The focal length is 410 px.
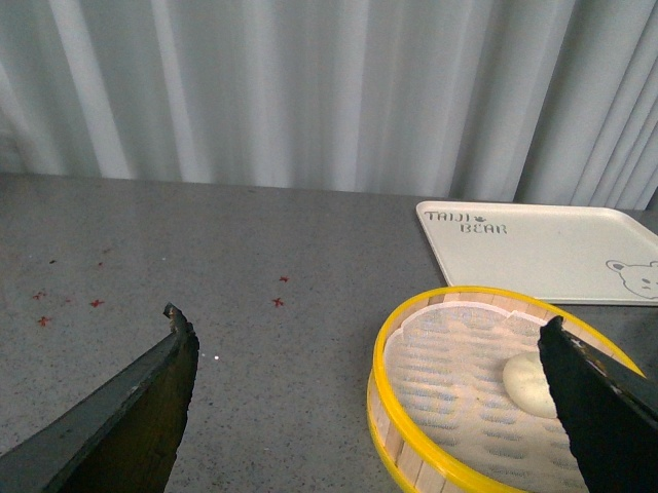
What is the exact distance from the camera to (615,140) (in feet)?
2.269

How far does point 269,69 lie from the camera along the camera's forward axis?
0.657m

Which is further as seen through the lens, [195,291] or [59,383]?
[195,291]

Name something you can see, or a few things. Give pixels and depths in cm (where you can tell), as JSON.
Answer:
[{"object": "steamer basket", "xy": [411, 437], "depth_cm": 27.6}, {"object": "bun", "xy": [526, 383]}]

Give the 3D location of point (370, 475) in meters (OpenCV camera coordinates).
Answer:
(0.032, 0.170, 0.312)

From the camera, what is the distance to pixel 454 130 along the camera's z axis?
2.293 feet

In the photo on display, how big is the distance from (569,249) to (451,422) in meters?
0.429

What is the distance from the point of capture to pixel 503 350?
1.311 ft

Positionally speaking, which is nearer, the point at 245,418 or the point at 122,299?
the point at 245,418

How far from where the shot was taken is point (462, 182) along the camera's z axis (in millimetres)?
777

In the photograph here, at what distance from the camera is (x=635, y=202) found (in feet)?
2.512

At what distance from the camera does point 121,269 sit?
52.9 cm

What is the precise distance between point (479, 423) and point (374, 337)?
0.140 meters

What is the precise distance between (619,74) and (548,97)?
0.099 meters

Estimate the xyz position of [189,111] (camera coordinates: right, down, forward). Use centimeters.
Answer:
(-23.9, -24.3, 70.3)

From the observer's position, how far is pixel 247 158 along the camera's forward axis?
2.475 ft

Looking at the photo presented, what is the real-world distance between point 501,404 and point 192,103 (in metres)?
0.646

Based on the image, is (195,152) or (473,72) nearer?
(473,72)
